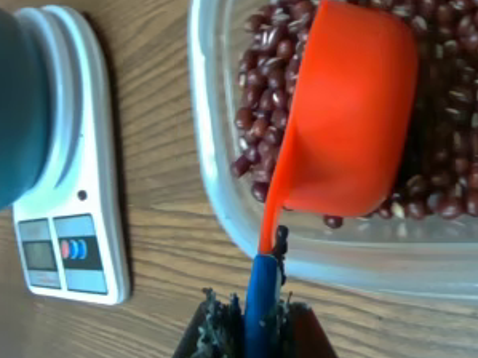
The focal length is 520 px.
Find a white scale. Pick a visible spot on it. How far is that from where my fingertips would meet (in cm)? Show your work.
Where the fingertips would meet: pixel (271, 330), depth ~ 9.5 cm
White scale: pixel (69, 230), depth ~ 36.8 cm
Forward = object depth - fingertip depth = 36.8 - 9.5 = 27.3 cm
Right of the fingertips ~ -14.4 cm
Down from the fingertips ~ 3.0 cm
Total distance = sqrt(forward**2 + right**2 + down**2) = sqrt(27.3**2 + (-14.4)**2 + 3.0**2) = 31.0 cm
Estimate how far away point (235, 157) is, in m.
0.169
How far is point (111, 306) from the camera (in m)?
0.369
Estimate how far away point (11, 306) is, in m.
0.510
